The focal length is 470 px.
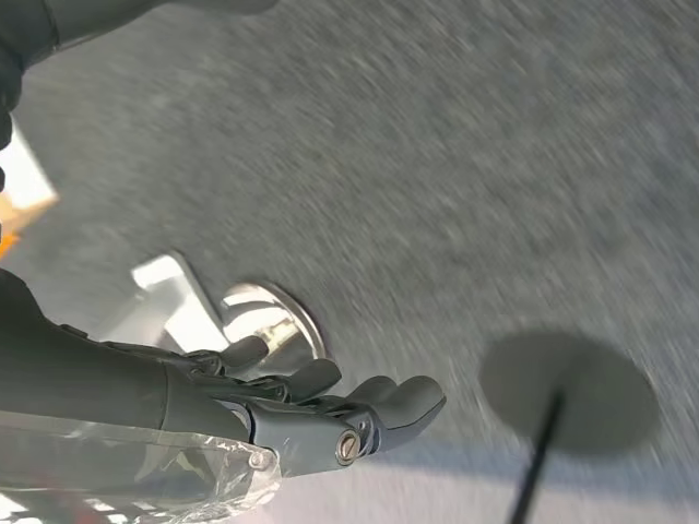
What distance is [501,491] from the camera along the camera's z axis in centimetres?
101.7

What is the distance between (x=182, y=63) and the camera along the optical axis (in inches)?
36.42

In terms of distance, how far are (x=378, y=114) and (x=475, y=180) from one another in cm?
18.7

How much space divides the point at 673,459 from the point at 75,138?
1.51 metres

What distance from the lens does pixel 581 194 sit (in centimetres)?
66.6

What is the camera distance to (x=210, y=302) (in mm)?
1250

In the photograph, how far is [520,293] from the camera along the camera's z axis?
782 millimetres

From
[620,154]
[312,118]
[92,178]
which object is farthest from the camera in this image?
[92,178]

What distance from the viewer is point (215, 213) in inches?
42.81

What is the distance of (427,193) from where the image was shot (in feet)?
2.57

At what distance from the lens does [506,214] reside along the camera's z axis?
0.73 m

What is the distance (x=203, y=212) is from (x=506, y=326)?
0.72 metres

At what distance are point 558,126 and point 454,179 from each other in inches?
6.45

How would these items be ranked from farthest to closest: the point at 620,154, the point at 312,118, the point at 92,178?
the point at 92,178, the point at 312,118, the point at 620,154

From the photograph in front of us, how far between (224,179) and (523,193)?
617mm

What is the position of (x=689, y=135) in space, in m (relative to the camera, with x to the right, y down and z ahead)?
(0.396, -0.147, 0.576)

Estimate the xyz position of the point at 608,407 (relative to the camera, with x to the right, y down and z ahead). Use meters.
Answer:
(0.426, 0.241, 0.799)

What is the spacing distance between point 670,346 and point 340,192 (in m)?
0.57

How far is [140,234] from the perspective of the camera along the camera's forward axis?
50.97 inches

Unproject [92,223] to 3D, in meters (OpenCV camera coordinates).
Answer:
(-0.801, -0.121, 1.406)

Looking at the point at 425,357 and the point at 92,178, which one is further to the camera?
the point at 92,178

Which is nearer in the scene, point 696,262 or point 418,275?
point 696,262

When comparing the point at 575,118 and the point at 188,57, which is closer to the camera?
the point at 575,118
